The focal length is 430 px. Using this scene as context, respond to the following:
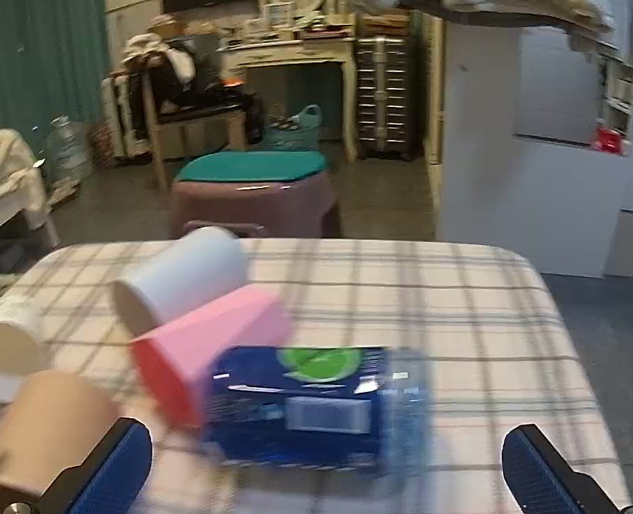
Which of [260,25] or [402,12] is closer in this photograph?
[402,12]

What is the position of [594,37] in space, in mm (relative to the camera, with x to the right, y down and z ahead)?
(688, -580, 809)

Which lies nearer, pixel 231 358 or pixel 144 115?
pixel 231 358

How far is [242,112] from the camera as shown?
174.0 centimetres

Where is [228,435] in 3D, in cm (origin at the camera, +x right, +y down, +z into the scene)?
(-4.3, 8.5, 19.0)

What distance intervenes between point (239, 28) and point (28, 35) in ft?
6.985

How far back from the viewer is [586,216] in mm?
1144

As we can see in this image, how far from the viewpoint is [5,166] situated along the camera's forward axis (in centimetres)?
135.1

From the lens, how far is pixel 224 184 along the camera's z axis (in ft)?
2.597

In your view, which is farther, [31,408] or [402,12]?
[402,12]

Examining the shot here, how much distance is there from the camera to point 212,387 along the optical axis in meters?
0.197

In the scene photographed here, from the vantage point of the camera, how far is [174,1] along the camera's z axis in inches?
94.81

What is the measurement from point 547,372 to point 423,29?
7.746 ft

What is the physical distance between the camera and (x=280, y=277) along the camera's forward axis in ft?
1.294

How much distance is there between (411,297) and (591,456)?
196mm

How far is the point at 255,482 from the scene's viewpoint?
211 mm

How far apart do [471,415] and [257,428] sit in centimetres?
13.6
